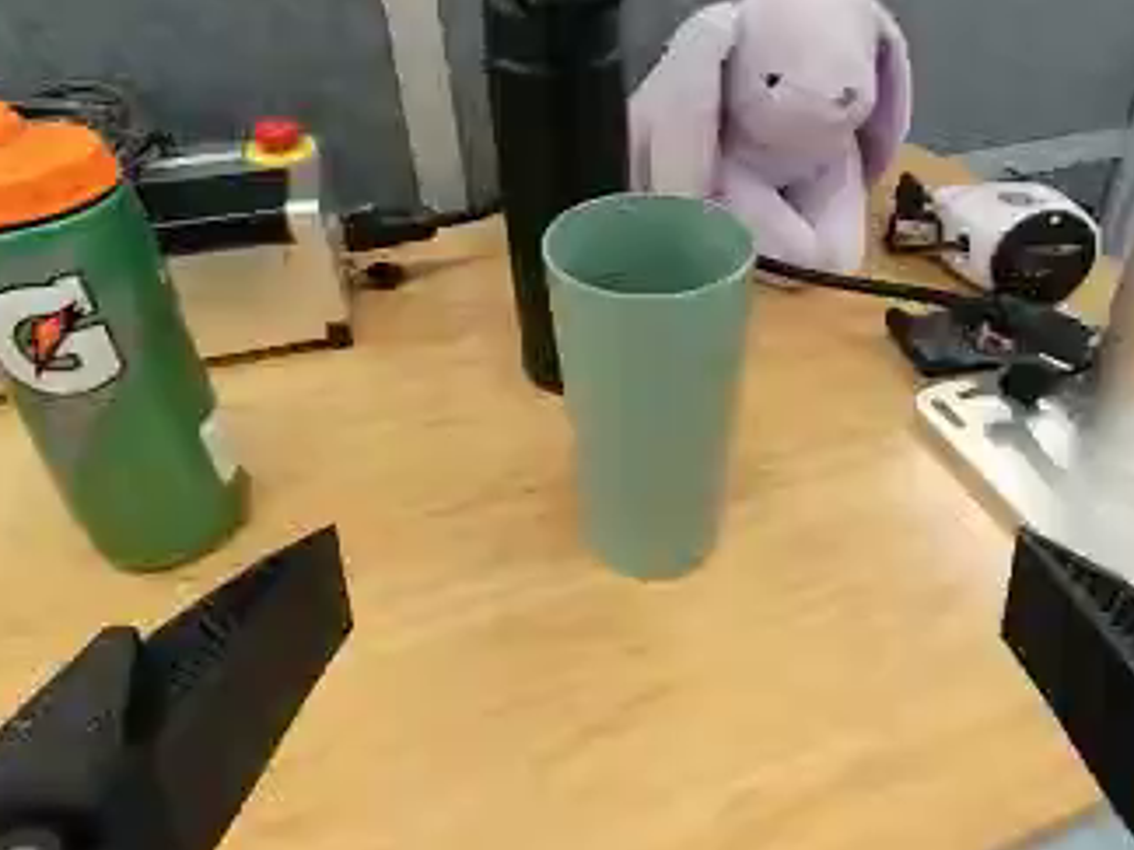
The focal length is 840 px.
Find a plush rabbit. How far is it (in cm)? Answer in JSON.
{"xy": [775, 99], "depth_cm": 55.8}
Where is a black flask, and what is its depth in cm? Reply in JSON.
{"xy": [551, 8], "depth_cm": 37.9}
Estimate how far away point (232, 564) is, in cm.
40.9
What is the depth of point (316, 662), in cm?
16.6
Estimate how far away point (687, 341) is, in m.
0.317
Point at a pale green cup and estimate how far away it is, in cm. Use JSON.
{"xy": [642, 271], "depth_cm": 38.6}
